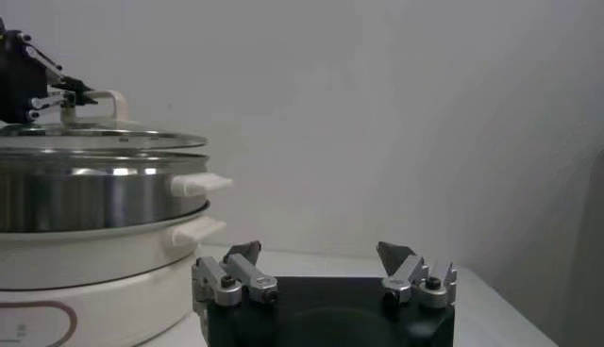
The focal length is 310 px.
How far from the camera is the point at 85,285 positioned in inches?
12.35

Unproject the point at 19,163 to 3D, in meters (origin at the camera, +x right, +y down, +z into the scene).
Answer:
(-0.260, -0.010, 0.278)

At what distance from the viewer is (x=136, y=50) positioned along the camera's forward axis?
722 millimetres

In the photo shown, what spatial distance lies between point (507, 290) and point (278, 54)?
2.366 feet

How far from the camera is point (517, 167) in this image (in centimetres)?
64.2

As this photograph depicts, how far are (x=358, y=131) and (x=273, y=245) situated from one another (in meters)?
0.33

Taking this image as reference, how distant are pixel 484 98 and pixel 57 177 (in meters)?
0.72

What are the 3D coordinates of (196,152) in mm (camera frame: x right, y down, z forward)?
(-254, -53, 720)

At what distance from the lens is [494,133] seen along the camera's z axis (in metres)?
0.64

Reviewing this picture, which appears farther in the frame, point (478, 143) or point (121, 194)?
point (478, 143)

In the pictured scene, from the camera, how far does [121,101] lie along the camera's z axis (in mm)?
406

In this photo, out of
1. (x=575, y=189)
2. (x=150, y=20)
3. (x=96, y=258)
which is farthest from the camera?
(x=150, y=20)

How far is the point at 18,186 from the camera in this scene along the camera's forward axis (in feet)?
0.91

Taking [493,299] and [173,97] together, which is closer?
[493,299]

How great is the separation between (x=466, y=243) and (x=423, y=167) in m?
0.19

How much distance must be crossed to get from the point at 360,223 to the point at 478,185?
26.5cm

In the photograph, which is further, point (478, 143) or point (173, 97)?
point (173, 97)

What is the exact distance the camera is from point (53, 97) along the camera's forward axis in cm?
36.0

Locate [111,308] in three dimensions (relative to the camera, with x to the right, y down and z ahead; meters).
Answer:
(-0.204, 0.141, 0.323)

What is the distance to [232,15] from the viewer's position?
2.252 feet

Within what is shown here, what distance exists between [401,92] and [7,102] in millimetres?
622

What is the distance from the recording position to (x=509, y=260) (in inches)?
26.03

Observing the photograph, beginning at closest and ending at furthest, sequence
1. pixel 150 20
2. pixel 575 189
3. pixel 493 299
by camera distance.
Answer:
1. pixel 493 299
2. pixel 575 189
3. pixel 150 20
